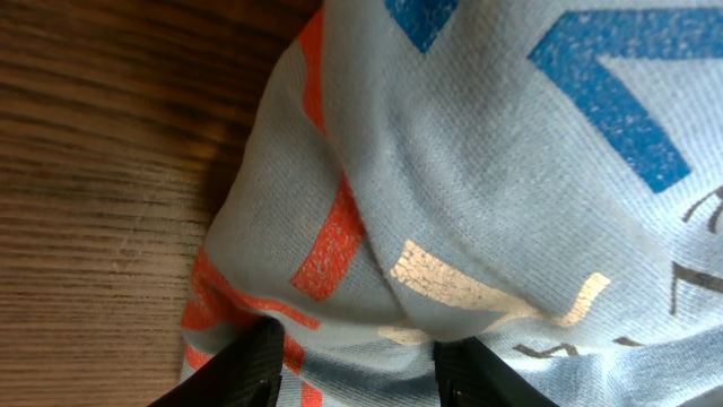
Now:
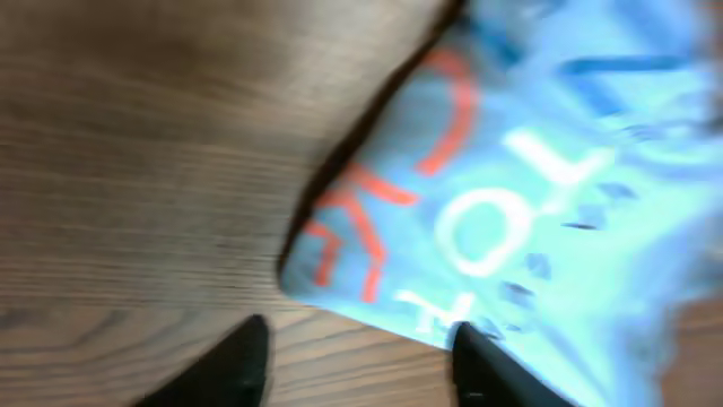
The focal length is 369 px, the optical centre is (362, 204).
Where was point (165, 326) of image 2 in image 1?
out of view
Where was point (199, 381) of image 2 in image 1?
on the gripper
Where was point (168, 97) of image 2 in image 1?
[92, 134]
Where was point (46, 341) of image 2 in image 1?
out of view
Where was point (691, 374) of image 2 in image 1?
out of view
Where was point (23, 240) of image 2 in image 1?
out of view
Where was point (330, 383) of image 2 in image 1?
out of view
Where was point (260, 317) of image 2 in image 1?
on the gripper
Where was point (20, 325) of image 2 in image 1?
out of view
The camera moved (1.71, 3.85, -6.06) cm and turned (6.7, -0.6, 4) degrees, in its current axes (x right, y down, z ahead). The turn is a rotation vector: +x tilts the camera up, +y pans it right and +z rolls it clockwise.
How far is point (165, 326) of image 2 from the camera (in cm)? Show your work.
Match in image 1: out of view, so can't triangulate
Depth ≈ 17.6 cm
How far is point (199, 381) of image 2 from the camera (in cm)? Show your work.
Match in image 1: it moves with the camera, so can't triangulate
Depth ≈ 6.0 cm
